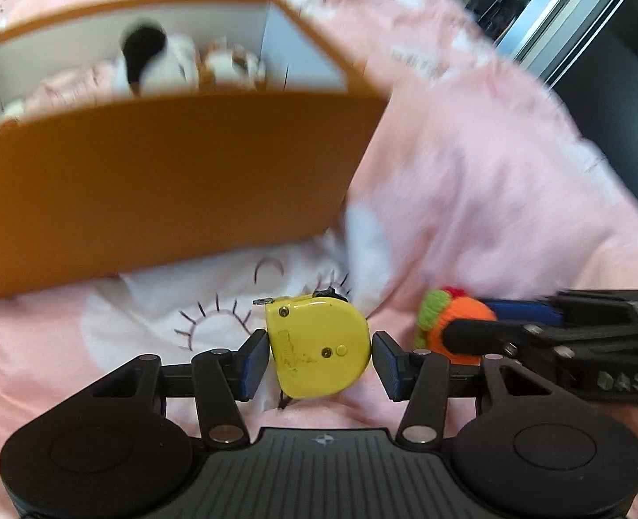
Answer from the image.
Input: Is the pink bedspread @ column 477, row 176 less than 0.1 m away from where the picture was taken? Write 1 for yes and 0 for no.
Output: 0
Input: Between the yellow tape measure @ column 318, row 346 and the surface at column 280, row 234, which is further from where the shot was taken?
Output: The surface at column 280, row 234.
Input: Depth reading at the orange box @ column 159, row 176? [meters]
Output: About 0.133 m.
Input: Can you tell how far the surface at column 432, row 495 is from the camera? [meters]
Output: About 0.042 m.
Input: The pink bedspread @ column 477, row 176 from the orange box @ column 159, row 176, distance? [meters]
Output: About 0.184 m.
Input: I want to know how far the surface at column 492, row 202 is from the camera. [meters]
Output: About 0.187 m.
